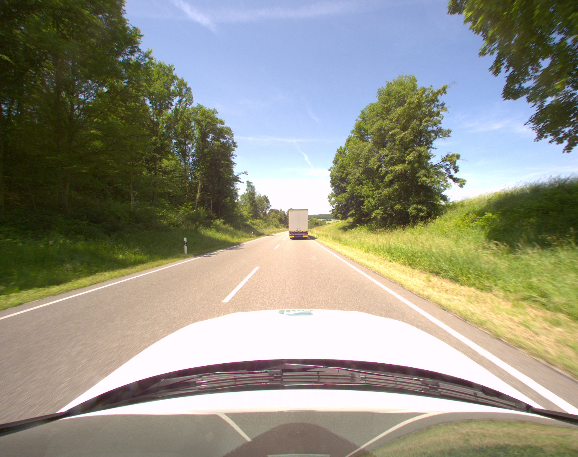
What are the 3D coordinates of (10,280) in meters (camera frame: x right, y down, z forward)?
(-9.24, 1.73, 7.07)

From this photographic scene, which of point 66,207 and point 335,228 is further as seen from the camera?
point 335,228

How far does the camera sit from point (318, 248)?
16281 mm

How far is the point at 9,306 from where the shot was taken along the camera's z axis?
4.38m

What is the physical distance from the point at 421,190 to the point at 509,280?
62.7 feet

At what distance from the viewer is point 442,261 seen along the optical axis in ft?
21.8

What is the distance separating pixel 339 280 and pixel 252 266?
3.87m

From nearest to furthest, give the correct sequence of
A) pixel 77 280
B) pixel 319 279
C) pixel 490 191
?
1. pixel 319 279
2. pixel 77 280
3. pixel 490 191

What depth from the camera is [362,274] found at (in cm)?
707

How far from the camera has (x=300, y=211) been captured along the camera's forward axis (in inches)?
1070

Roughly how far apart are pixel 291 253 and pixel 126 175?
11242mm

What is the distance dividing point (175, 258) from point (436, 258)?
11.8 m

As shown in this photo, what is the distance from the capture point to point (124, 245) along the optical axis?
13365mm

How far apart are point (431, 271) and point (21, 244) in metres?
17.5

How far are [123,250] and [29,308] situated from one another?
9877 millimetres

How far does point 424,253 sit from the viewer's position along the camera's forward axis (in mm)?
7732

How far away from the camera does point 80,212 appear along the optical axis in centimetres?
1809

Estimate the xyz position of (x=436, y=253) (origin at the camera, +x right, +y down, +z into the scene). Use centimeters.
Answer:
(464, 85, 699)

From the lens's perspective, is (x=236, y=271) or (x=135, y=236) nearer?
(x=236, y=271)

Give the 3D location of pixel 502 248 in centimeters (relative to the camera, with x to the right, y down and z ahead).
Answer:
(734, 73, 758)

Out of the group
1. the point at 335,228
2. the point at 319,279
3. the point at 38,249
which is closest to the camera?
the point at 319,279

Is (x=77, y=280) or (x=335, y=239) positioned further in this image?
(x=335, y=239)

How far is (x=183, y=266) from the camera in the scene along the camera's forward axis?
905 cm
